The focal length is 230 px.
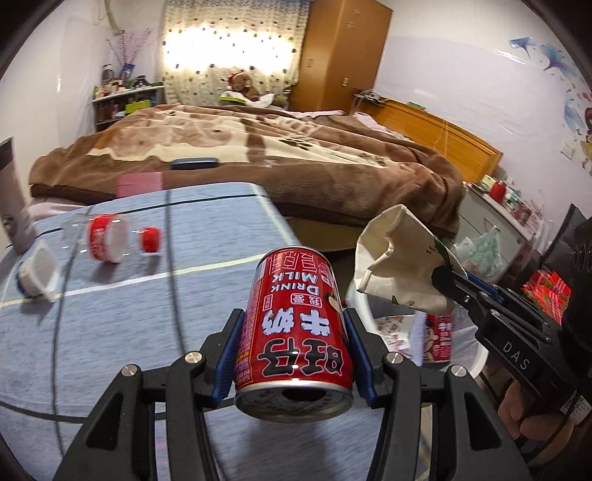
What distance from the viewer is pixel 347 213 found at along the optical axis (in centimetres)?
66.3

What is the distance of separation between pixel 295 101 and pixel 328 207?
2.094 meters

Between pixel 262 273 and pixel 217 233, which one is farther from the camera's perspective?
pixel 217 233

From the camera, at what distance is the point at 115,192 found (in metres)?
0.404

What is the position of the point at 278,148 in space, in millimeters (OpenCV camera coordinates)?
(-52, -394, 774)

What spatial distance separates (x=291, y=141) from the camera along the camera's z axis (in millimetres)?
857

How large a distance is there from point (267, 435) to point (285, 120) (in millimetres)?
1347

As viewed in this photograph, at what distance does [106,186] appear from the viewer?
1.309 ft

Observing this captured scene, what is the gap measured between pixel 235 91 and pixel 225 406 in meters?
2.571

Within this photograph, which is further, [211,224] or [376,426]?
[211,224]

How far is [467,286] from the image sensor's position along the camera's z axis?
0.123 metres

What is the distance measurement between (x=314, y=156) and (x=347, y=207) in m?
0.271

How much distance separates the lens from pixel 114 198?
0.400 metres

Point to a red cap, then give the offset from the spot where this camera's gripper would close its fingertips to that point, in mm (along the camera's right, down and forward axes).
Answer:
(150, 240), offset (-158, -52, 89)

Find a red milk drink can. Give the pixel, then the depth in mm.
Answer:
(292, 333), 82 mm

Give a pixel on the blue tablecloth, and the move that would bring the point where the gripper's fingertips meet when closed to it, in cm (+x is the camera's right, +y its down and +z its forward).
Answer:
(111, 325), offset (-18.3, 3.6, 3.8)

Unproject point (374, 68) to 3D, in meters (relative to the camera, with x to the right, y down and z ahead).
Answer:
(0.774, -1.782, 1.515)

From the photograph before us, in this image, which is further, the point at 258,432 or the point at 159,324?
the point at 159,324

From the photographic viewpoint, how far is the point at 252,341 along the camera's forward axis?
0.279ft

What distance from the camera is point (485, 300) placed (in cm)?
10.0
